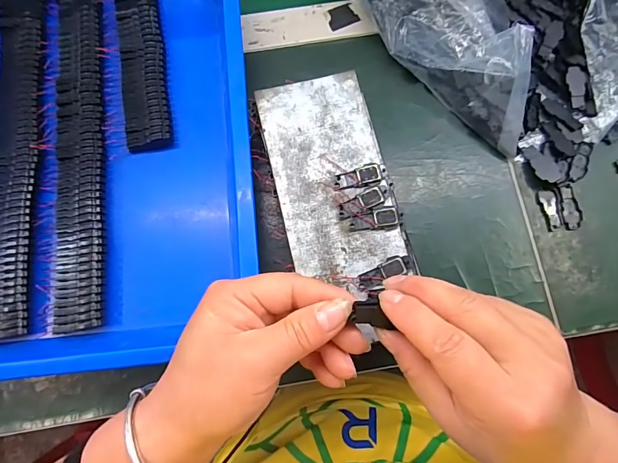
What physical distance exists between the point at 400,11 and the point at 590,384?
0.93 m

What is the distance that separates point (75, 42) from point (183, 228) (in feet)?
0.63

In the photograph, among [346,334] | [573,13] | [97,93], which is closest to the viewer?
[346,334]

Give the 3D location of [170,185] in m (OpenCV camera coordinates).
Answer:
(-0.119, -0.040, 0.336)

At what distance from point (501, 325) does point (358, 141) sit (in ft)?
0.55

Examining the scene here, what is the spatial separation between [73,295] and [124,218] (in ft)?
0.23

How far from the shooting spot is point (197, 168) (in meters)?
0.34

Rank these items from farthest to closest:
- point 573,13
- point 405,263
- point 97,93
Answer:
1. point 573,13
2. point 97,93
3. point 405,263

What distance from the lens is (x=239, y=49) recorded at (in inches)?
12.35

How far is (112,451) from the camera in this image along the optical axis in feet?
0.68

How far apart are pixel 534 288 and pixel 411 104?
18.8 cm

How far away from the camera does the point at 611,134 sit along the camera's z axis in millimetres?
345

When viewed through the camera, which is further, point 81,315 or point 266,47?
point 266,47

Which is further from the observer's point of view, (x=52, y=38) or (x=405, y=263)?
(x=52, y=38)

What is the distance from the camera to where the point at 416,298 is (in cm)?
19.6

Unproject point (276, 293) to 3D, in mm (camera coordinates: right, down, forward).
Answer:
(-17, 32, 202)

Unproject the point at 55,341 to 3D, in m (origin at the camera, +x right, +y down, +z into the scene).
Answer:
(-0.196, 0.085, 0.302)

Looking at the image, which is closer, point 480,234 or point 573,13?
point 480,234

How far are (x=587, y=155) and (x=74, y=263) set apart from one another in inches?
17.29

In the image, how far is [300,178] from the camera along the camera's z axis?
0.940ft

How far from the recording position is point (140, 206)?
0.33 metres

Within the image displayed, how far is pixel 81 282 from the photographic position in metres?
0.30

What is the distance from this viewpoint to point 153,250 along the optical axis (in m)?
0.32
